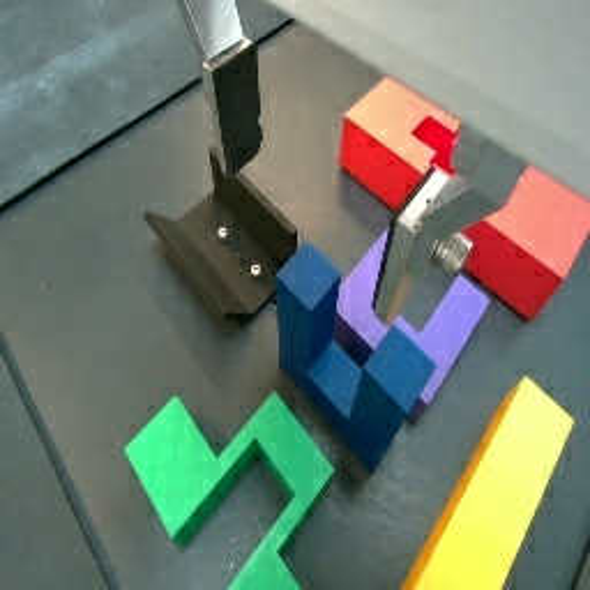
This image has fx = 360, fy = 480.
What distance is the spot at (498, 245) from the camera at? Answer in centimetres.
Its depth is about 31.3cm.

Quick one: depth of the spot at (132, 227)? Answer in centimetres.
Around 37.9cm.

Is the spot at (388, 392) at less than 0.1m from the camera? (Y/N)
N

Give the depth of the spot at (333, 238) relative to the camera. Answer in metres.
The depth is 0.373m.

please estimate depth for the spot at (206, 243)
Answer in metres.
Its depth is about 0.362m.

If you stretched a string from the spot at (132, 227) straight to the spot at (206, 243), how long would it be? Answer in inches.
Around 3.4in.

